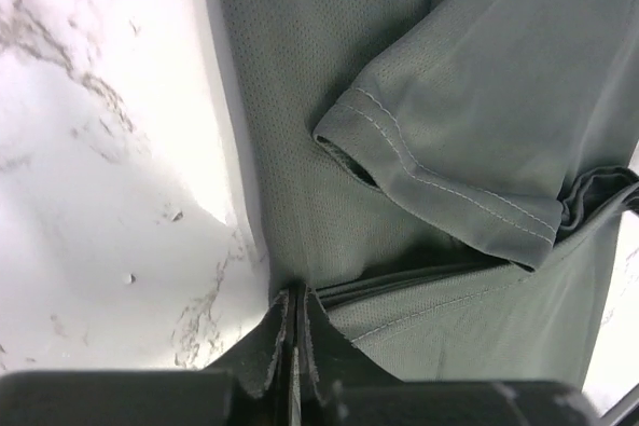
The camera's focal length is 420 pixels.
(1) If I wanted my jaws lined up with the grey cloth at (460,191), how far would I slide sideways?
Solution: Right 2.5 in.
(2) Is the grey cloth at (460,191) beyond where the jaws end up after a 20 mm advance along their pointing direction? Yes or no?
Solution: Yes.
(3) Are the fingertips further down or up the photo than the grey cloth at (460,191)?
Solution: Down.
